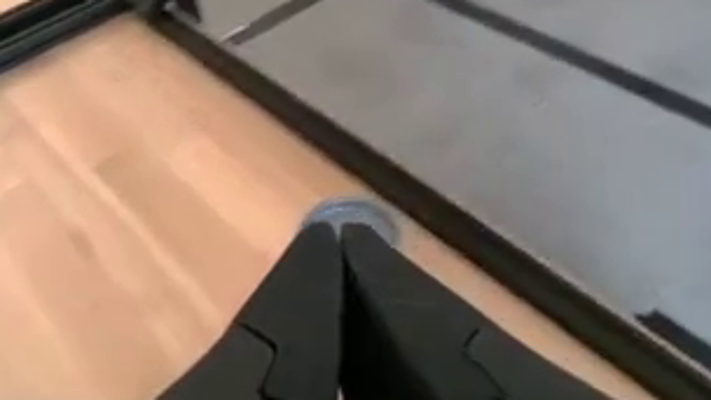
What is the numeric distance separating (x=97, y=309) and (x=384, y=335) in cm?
47.2

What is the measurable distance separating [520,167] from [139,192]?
1365 mm

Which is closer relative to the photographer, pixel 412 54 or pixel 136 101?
pixel 136 101

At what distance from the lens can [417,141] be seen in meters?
1.901

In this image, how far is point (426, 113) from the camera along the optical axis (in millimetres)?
1973

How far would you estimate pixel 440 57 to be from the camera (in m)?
2.142

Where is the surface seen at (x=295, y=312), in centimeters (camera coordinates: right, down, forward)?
(-0.6, 1.1, 7.6)

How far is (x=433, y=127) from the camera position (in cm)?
193.6

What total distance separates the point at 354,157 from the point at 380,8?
1842 mm

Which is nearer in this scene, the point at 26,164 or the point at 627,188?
the point at 26,164

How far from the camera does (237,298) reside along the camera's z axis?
1.682 ft

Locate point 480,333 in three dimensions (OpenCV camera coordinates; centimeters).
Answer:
(1.1, 1.2, 7.4)

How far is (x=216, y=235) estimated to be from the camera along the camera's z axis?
1.813 ft

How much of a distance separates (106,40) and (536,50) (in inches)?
64.23

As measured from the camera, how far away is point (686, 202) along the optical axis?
5.744 ft

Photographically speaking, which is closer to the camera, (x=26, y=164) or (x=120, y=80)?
(x=26, y=164)

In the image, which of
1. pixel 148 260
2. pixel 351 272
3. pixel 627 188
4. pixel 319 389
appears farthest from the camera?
pixel 627 188

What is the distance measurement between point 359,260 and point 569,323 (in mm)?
421

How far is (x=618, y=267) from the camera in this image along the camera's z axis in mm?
1623

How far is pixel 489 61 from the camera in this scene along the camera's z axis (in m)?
2.126

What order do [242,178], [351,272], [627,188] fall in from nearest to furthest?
1. [351,272]
2. [242,178]
3. [627,188]

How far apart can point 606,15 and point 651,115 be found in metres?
0.451

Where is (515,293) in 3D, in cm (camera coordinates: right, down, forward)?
(10.0, 5.9, 50.5)
